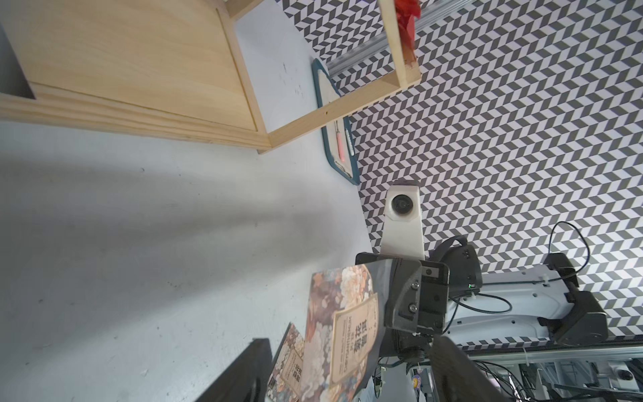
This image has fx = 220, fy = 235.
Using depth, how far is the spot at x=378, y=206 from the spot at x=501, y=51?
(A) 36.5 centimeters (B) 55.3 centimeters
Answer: (B)
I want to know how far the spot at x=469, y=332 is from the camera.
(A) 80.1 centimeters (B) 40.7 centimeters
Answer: (B)
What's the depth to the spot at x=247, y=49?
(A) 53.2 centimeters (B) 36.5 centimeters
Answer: (B)
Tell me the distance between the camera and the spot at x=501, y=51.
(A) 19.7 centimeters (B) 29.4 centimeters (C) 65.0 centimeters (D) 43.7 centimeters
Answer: (C)
